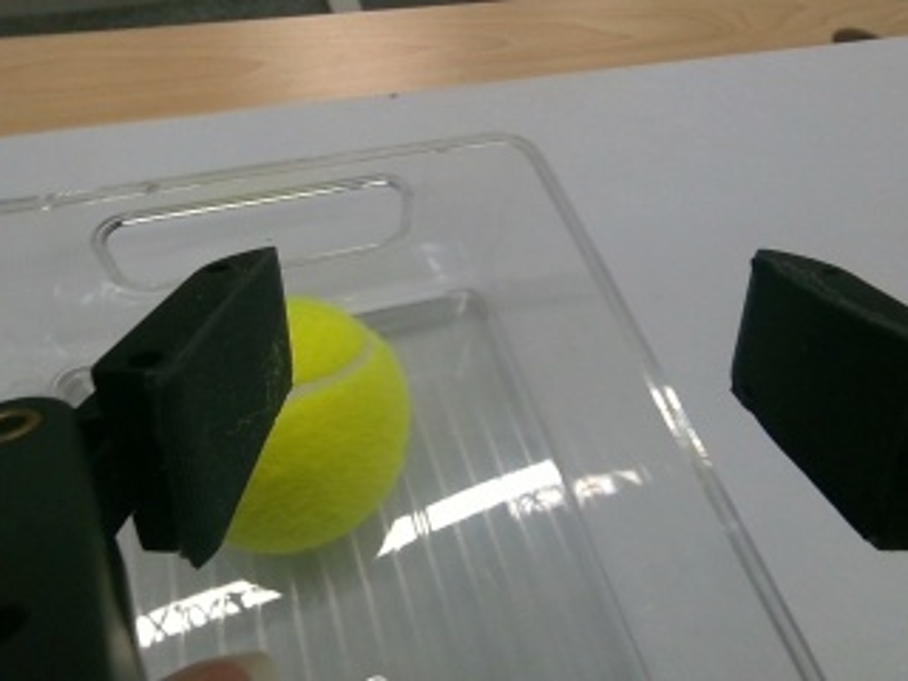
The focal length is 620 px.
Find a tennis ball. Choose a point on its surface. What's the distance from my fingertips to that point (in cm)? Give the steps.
Where the fingertips would meet: pixel (500, 313), depth ~ 10.8 cm
Tennis ball: pixel (330, 461), depth ~ 15.5 cm
Ahead = object depth - fingertip depth = 15.5 - 10.8 = 4.7 cm
Right of the fingertips ~ -4.1 cm
Down from the fingertips ~ 3.5 cm
Distance = sqrt(ahead**2 + right**2 + down**2) = sqrt(4.7**2 + (-4.1)**2 + 3.5**2) = 7.2 cm
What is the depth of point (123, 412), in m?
0.072
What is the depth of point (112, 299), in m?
0.200
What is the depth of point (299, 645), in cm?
17.3
